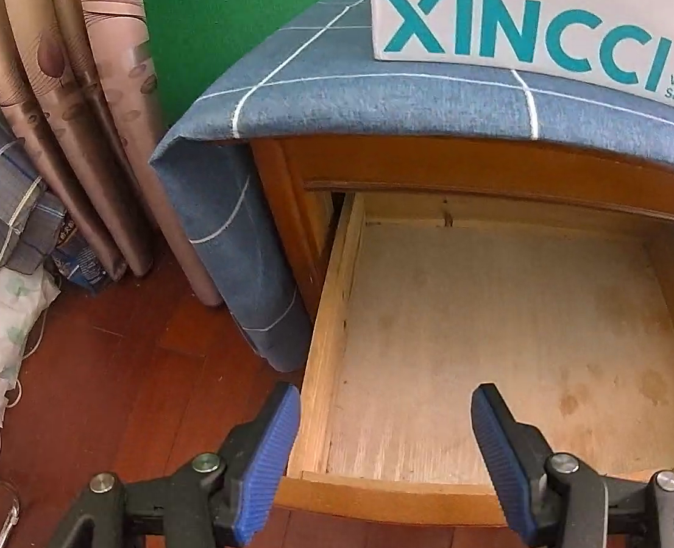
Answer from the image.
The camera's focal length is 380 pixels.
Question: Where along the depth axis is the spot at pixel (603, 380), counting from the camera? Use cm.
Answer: The camera is 25.6 centimetres from the spot at pixel (603, 380).

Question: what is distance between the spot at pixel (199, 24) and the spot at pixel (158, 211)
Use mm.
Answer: Somewhere around 345 millimetres.

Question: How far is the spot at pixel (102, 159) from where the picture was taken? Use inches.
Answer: Roughly 23.0 inches from the viewpoint.

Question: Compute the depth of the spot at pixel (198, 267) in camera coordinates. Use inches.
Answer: The camera is 23.3 inches from the spot at pixel (198, 267).

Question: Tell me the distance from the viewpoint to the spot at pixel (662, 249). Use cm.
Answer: That's 29.2 centimetres.

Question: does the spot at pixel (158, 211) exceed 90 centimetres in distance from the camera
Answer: No.

